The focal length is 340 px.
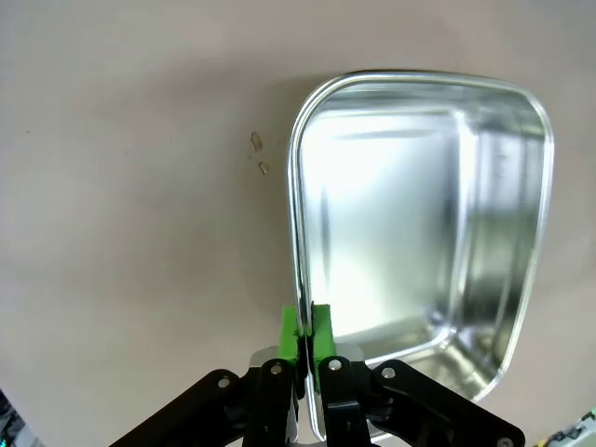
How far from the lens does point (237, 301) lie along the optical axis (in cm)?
19.8

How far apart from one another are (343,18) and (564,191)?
0.195m

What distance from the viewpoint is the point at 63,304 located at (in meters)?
0.192

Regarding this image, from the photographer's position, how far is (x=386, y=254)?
7.60 inches

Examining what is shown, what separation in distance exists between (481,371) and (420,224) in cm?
10.7

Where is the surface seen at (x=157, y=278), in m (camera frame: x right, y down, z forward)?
(-0.084, 0.030, 0.190)

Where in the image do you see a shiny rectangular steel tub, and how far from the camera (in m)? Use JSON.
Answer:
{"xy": [419, 234], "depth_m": 0.191}

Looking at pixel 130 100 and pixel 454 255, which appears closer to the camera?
pixel 130 100

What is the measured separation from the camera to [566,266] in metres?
0.215

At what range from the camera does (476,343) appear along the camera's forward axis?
194 mm

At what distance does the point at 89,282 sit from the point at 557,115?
1.087ft

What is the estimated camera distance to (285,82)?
6.30 inches

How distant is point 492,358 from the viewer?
0.184 meters

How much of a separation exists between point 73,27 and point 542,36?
0.291 metres

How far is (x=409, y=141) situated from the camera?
17.2cm

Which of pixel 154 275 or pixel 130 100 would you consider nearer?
pixel 130 100

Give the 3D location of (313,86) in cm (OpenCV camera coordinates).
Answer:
(0.8, -7.2, 16.1)
